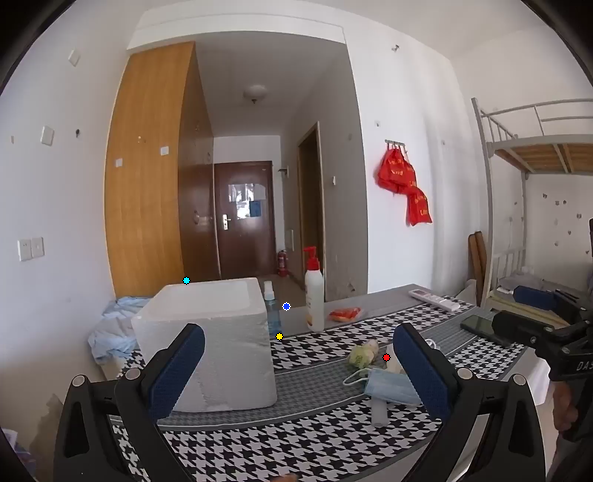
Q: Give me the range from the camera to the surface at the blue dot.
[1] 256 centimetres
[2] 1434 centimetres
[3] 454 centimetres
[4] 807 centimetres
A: 1
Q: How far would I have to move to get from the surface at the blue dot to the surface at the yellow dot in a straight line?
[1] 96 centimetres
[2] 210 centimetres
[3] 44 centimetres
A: 2
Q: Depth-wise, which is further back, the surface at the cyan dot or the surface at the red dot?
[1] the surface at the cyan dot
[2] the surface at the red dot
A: 1
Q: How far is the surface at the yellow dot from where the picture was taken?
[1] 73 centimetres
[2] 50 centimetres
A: 2
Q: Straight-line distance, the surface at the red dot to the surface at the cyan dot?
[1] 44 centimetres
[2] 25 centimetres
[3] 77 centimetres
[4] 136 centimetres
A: 4
